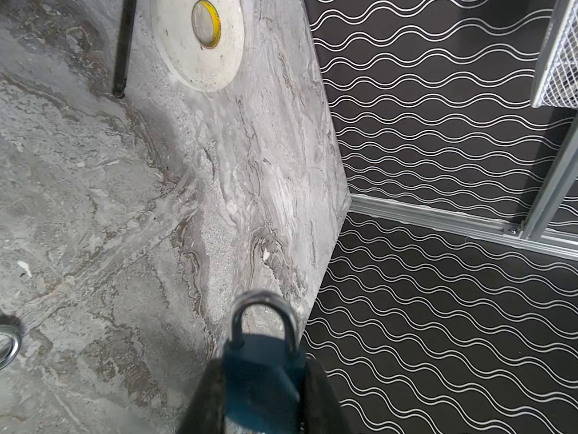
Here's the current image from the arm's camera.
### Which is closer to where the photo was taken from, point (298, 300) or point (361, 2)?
Point (361, 2)

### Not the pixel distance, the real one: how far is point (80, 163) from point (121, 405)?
232 mm

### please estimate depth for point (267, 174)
452 mm

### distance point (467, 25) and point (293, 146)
299 mm

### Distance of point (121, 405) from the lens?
303 mm

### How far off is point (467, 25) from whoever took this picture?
435 mm

